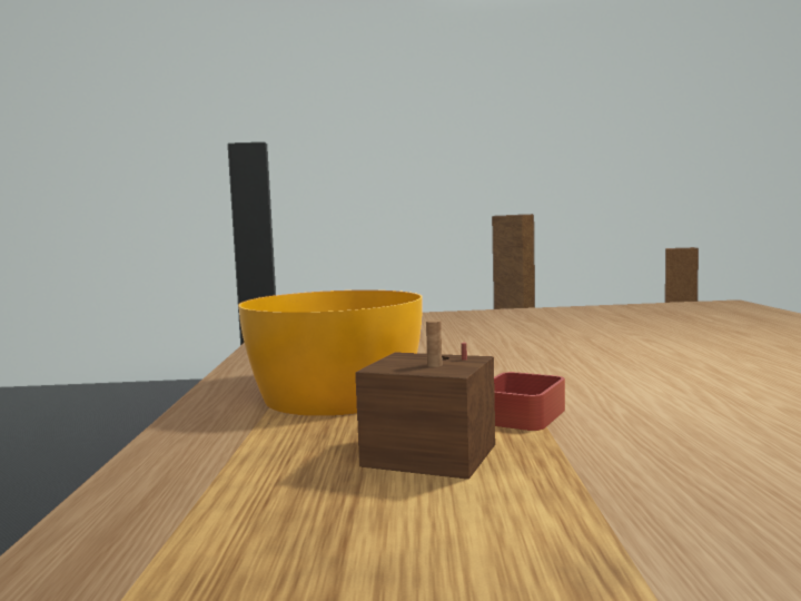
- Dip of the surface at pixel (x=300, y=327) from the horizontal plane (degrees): 86
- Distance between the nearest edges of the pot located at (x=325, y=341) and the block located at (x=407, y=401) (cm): 6.1
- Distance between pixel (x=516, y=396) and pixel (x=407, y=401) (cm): 12.7
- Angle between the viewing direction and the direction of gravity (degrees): 83
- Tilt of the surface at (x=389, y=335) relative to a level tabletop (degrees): 83
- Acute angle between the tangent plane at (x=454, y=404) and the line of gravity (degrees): 0
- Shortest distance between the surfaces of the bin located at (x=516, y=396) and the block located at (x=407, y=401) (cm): 4.4
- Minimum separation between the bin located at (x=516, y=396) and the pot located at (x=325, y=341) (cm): 8.1
